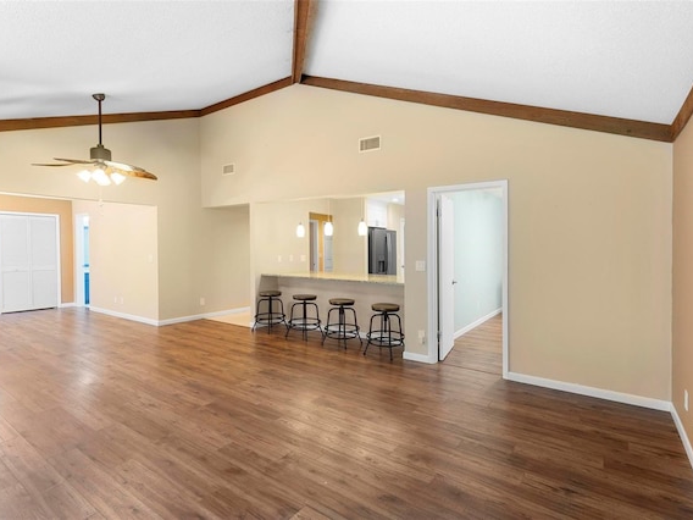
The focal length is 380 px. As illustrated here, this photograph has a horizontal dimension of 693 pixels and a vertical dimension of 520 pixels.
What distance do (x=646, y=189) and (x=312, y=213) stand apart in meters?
6.28

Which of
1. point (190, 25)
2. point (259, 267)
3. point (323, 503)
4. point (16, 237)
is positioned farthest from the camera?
point (16, 237)

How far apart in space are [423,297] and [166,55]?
381 cm

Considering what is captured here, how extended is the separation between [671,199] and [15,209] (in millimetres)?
11394

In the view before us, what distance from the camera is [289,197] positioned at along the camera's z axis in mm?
5942

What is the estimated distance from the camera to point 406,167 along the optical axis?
4710 mm

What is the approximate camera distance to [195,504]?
2.14m

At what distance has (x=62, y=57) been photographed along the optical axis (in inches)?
137

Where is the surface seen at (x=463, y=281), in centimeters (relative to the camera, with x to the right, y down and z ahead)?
(188, 34, 613)

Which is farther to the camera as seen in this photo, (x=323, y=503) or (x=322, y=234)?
(x=322, y=234)

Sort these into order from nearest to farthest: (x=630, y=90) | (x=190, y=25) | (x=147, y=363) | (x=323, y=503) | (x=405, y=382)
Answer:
1. (x=323, y=503)
2. (x=630, y=90)
3. (x=190, y=25)
4. (x=405, y=382)
5. (x=147, y=363)

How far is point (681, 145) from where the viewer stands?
285cm

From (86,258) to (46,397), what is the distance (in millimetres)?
7279

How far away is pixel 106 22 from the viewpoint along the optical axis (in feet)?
9.94

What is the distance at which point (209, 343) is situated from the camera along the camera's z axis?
569 cm

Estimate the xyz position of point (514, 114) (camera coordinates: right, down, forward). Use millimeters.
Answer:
(1702, -1477, 3840)

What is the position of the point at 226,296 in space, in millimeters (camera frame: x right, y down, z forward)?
(-2463, 739, 7967)

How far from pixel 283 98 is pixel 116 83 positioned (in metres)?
2.27

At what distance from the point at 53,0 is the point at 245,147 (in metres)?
3.98

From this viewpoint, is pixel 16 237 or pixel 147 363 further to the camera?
pixel 16 237

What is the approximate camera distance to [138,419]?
321 centimetres

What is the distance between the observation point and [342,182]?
529cm

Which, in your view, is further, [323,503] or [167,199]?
[167,199]
